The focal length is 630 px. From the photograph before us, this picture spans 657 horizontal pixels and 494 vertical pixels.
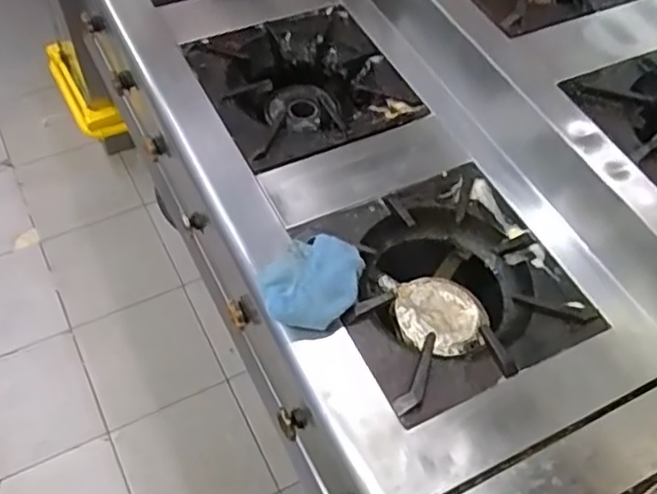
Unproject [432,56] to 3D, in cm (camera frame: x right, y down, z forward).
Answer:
(17.8, -32.6, 111.0)

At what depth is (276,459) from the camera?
1.439 metres

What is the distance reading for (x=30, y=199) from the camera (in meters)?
1.975

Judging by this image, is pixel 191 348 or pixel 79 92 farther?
pixel 79 92

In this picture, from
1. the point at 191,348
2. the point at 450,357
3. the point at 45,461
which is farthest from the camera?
the point at 191,348

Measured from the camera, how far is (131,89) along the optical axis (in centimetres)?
120.3

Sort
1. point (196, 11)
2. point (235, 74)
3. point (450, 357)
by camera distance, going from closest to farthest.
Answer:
1. point (450, 357)
2. point (235, 74)
3. point (196, 11)

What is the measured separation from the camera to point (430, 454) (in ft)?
2.211

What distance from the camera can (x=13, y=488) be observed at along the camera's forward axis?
1.377m

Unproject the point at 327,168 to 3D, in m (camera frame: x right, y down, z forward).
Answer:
(-0.002, -0.112, 0.919)

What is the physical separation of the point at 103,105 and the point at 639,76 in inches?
55.69

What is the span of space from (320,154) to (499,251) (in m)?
0.288

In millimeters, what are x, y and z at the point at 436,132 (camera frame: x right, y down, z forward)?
(163, -172, 968)

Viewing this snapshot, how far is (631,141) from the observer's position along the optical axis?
0.879 meters

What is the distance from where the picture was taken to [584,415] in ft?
2.369

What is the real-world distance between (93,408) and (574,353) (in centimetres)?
115.4

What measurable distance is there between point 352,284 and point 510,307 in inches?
8.85

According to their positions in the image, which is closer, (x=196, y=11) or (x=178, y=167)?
(x=178, y=167)

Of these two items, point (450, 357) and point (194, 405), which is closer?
point (450, 357)

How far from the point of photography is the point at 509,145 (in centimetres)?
105.0

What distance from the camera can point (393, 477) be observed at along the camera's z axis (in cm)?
65.2

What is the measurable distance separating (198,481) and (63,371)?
0.444 meters

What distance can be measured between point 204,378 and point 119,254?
45.9 cm
